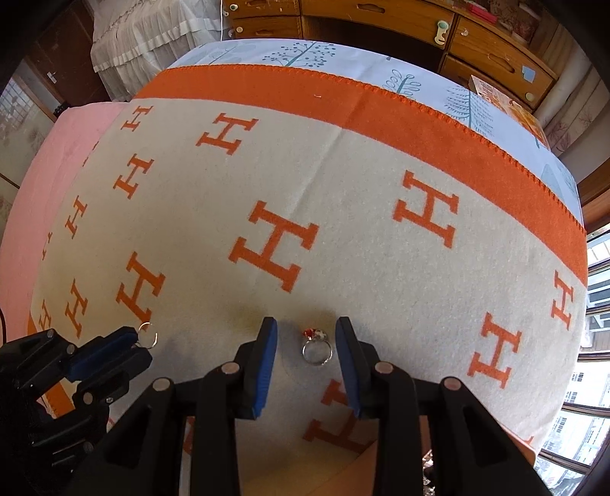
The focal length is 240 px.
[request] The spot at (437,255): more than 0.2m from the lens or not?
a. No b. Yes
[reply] a
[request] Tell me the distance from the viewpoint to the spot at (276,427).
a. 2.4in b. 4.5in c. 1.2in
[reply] b
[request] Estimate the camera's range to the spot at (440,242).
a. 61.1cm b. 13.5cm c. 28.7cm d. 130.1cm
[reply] b
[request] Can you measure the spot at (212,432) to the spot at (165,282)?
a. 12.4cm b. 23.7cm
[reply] a
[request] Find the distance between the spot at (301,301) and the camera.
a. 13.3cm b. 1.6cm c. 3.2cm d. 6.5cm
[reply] a
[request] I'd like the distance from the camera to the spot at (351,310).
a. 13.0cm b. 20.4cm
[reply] a
